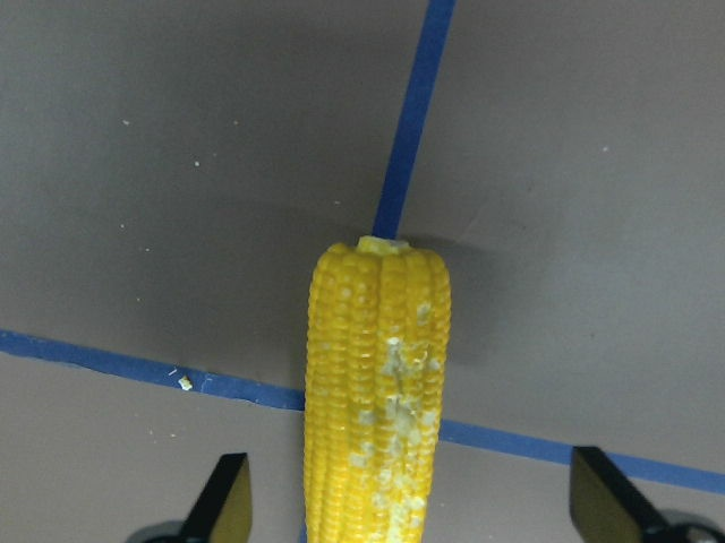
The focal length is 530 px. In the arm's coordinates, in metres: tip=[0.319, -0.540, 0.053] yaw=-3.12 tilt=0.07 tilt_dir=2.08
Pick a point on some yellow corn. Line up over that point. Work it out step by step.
Yellow corn: at (381, 385)
Where the gripper would land: (400, 430)
Offset right in the image ~ -0.007 m
Offset up in the image ~ 0.017 m
Image right, in the arm's axes = (cos(yaw), sin(yaw)) = (cos(-3.12), sin(-3.12)) = (-1.000, -0.022)
Image up, in the arm's axes = (-sin(yaw), cos(yaw)) = (0.022, -1.000)
Move = offset right * image right + offset up * image up = -0.007 * (-1.000, -0.022) + 0.017 * (0.022, -1.000) = (0.007, -0.017) m
New position = tip + move = (0.319, -0.540) + (0.007, -0.017) = (0.326, -0.557) m
Distance to move = sqrt(0.007**2 + (-0.017)**2) = 0.018 m
Lined up before the move (within 0.02 m)? 0.018 < 0.02, so yes
